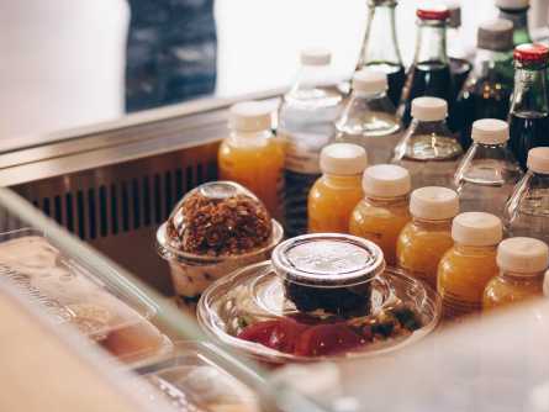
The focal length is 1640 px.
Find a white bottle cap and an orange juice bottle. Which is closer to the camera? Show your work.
White bottle cap: pixel (523, 255), depth: about 115.8 cm
Orange juice bottle: pixel (254, 154), depth: about 144.1 cm
Comparison: 115.8 < 144.1
Answer: white bottle cap
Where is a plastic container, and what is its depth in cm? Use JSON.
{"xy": [318, 304], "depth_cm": 118.2}
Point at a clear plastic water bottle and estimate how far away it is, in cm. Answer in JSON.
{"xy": [307, 132], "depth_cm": 147.6}
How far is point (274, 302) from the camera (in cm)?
121.3
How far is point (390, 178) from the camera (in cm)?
128.6
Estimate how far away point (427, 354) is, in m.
0.971
